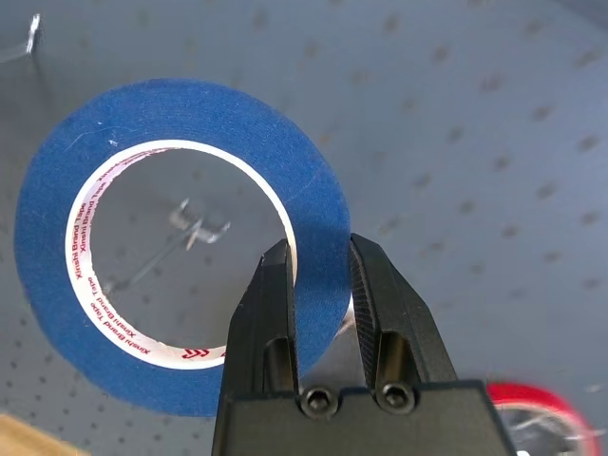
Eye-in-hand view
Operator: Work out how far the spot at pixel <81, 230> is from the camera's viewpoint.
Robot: roughly 13.3 centimetres
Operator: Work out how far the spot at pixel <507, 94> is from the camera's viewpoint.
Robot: roughly 22.1 centimetres
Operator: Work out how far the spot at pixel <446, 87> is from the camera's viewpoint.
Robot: roughly 22.8 centimetres
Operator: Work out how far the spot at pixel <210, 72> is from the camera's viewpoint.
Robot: roughly 26.3 centimetres
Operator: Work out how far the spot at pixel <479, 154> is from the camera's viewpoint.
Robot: roughly 23.7 centimetres
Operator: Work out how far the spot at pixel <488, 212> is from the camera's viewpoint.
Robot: roughly 25.0 centimetres
